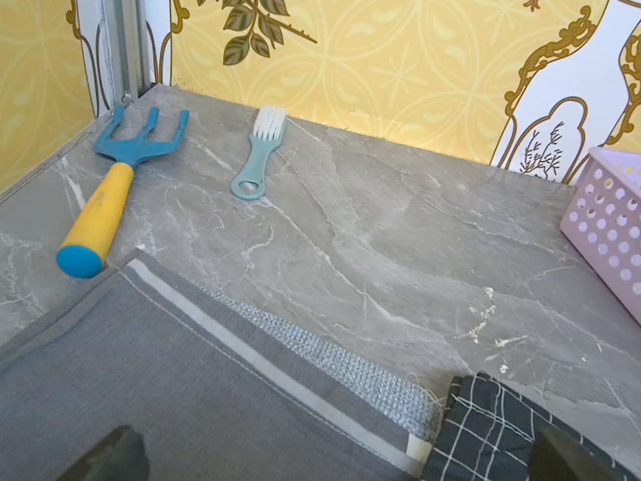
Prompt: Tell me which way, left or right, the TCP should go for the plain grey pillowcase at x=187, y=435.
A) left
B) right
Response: A

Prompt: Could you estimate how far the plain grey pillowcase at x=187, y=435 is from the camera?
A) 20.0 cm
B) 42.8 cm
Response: A

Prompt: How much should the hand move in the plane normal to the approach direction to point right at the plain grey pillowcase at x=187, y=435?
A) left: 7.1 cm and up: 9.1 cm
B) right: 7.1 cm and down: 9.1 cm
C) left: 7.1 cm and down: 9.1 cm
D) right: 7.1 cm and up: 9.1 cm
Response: C

